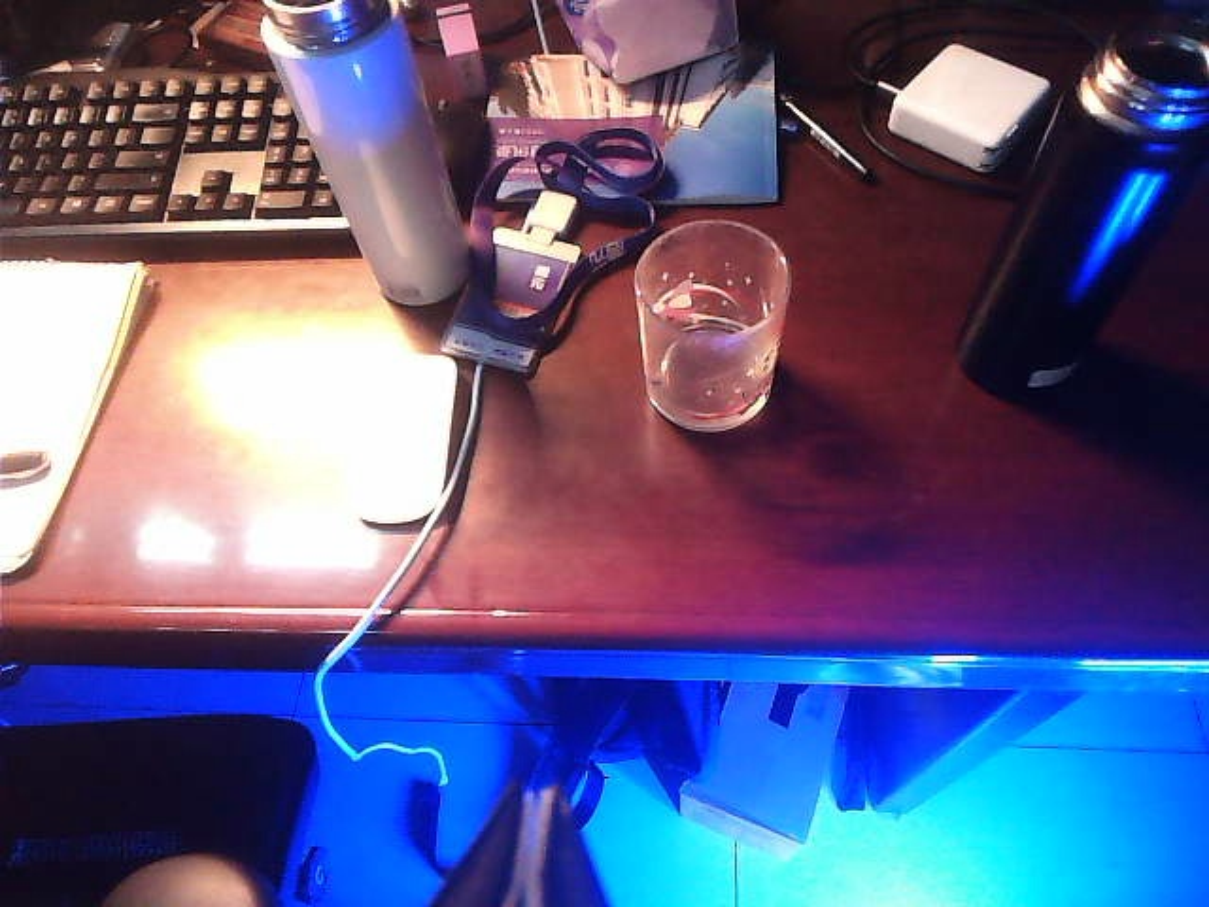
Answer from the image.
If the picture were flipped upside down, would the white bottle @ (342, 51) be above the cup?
No.
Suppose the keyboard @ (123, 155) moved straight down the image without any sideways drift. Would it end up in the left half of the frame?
Yes.
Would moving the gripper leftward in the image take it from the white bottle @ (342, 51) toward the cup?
No.
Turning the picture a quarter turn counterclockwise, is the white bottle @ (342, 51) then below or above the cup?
Below.
